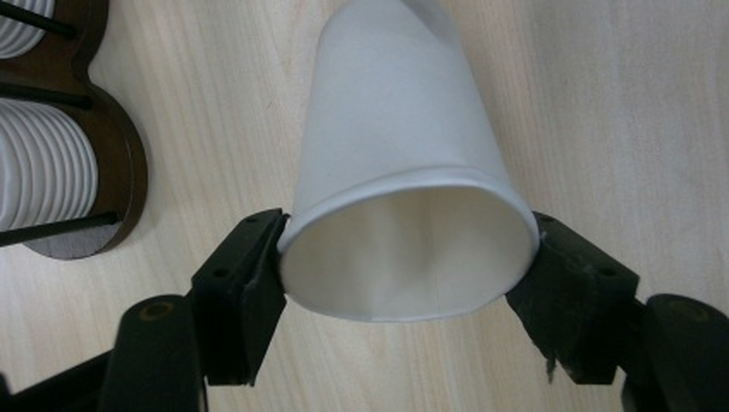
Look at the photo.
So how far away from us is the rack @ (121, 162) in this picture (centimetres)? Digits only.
20.3

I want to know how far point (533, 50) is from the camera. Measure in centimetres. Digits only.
16.8

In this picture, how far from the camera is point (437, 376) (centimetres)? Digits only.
19.6

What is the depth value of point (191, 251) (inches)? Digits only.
8.5

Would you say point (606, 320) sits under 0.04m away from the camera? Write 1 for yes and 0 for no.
0

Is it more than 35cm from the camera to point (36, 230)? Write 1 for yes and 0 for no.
0

